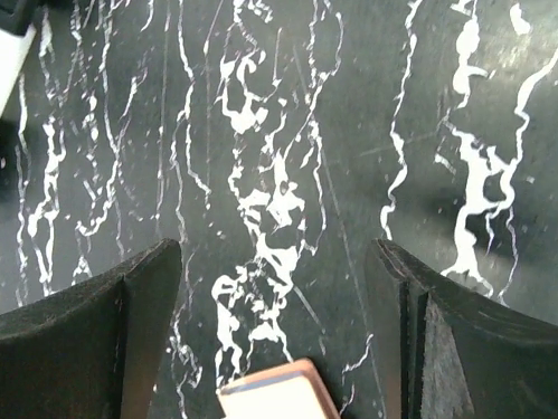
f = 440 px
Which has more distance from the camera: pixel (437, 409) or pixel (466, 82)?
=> Pixel (466, 82).
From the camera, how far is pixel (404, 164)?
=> About 20.3 cm.
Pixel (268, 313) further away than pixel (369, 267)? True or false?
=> True.
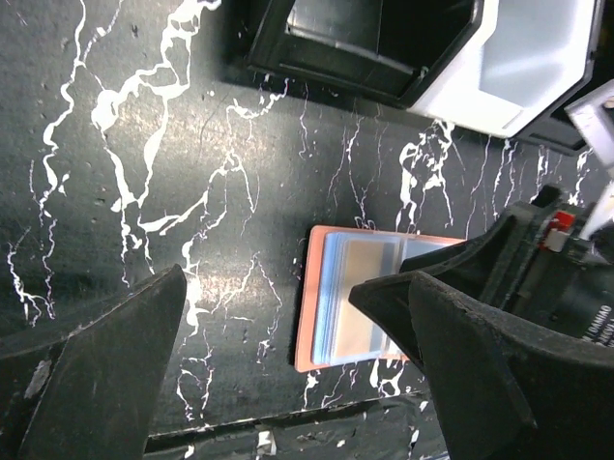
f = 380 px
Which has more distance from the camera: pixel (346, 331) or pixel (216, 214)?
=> Pixel (346, 331).
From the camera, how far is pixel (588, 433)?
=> About 6.0 cm.
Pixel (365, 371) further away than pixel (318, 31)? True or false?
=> True.
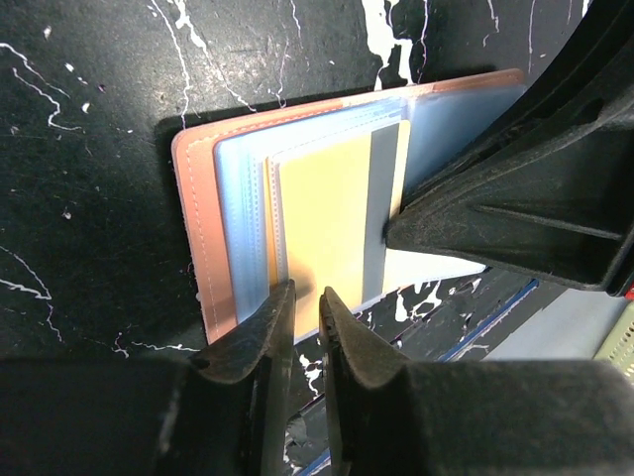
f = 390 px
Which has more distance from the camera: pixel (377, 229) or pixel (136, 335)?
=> Pixel (377, 229).
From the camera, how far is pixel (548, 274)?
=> About 14.5 cm.
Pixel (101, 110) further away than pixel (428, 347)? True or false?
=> False.
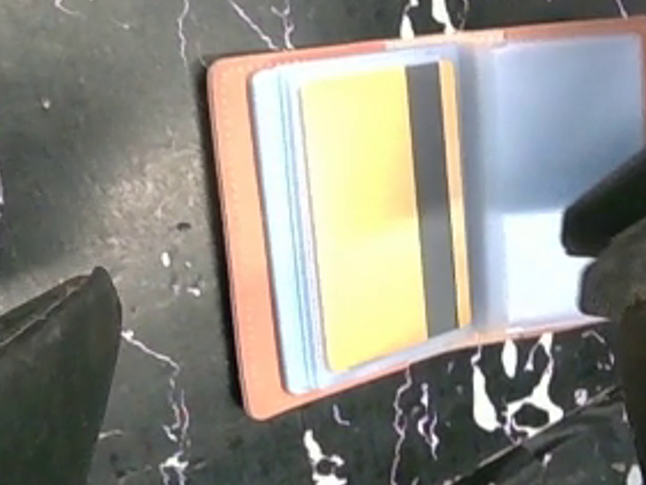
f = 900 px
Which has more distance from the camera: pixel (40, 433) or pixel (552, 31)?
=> Pixel (552, 31).
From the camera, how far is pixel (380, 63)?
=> About 25.8 cm.
